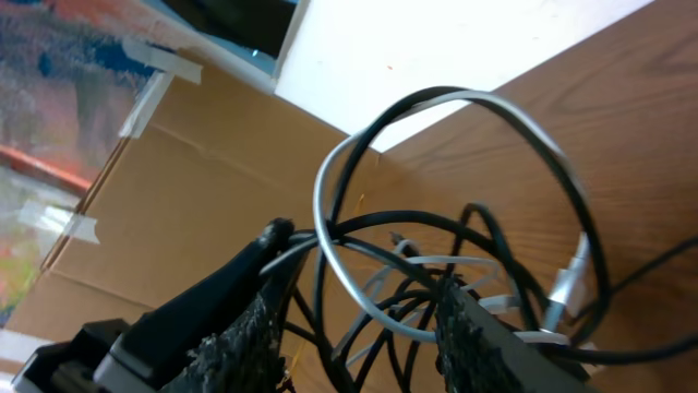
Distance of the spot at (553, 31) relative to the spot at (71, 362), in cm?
59.7 cm
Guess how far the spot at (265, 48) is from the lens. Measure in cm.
87.0 cm
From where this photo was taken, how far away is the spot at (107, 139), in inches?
31.6 in
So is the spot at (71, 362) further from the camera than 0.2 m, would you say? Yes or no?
no
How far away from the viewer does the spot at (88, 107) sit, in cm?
79.7 cm
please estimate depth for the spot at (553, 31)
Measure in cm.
48.2 cm
